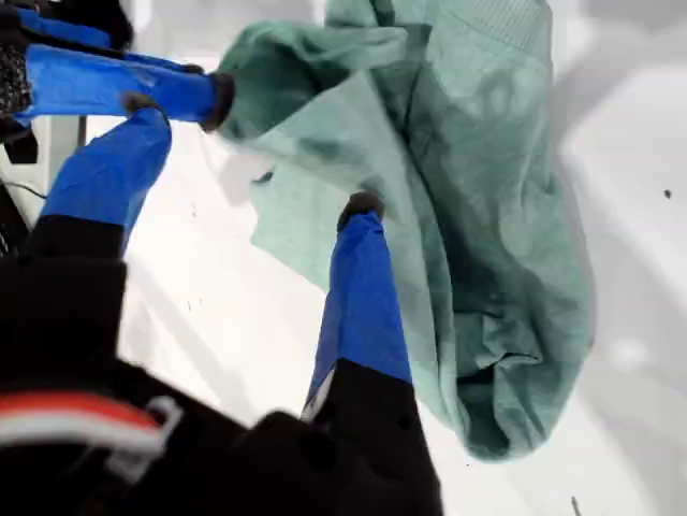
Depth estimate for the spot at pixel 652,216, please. Approximately 20.2 cm.
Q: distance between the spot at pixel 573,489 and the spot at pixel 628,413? Approximately 5.2 cm.
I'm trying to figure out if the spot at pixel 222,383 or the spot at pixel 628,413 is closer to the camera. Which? The spot at pixel 628,413.
